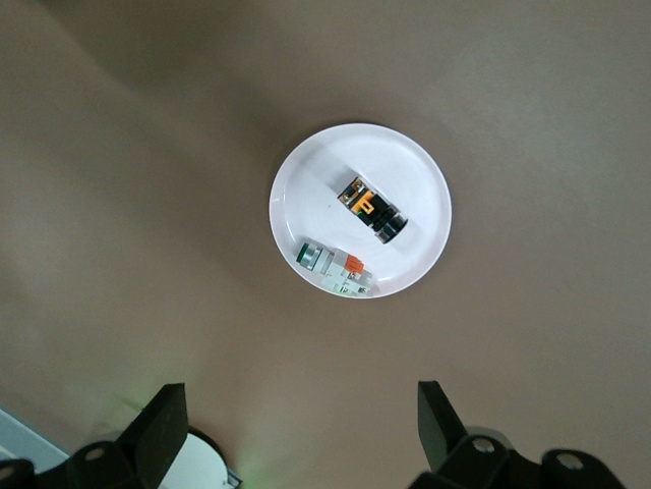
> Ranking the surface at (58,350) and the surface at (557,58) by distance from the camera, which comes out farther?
The surface at (58,350)
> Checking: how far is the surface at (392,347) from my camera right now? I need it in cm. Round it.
About 47 centimetres
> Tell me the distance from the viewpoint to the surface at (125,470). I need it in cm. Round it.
About 10 centimetres
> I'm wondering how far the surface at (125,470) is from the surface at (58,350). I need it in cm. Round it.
About 59 centimetres
